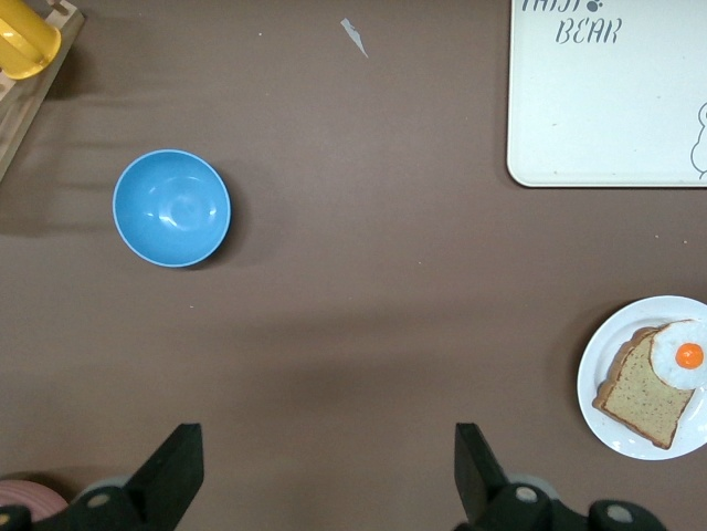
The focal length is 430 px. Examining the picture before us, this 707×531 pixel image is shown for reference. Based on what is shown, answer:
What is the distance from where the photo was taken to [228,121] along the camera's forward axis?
0.532 m

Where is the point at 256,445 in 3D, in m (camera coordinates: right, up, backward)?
(-0.135, -0.235, -0.574)

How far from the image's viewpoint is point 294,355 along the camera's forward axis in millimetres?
564

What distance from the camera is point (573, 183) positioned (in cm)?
55.1

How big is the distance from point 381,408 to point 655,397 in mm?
350

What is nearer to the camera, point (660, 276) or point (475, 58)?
point (475, 58)

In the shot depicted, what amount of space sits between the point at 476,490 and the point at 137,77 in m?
0.588

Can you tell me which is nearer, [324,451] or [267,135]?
[267,135]

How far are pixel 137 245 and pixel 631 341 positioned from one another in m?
0.631

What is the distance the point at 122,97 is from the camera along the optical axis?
0.526 meters

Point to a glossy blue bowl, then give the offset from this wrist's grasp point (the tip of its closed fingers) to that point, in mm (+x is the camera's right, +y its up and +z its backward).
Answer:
[171,209], offset (-219, 137, -364)

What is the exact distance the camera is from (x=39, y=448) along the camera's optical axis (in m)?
0.568

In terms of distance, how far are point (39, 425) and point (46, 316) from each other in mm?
148

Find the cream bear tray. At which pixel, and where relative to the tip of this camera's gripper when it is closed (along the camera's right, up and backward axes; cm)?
[608,100], offset (33.2, 28.0, -37.8)

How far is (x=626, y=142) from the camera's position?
0.548 metres

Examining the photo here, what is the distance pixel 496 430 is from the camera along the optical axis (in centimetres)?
58.1

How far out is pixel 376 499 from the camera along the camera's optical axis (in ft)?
1.922

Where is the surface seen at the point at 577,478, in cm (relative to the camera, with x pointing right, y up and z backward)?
(30.7, -29.0, -59.1)

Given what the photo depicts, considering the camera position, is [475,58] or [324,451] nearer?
[475,58]
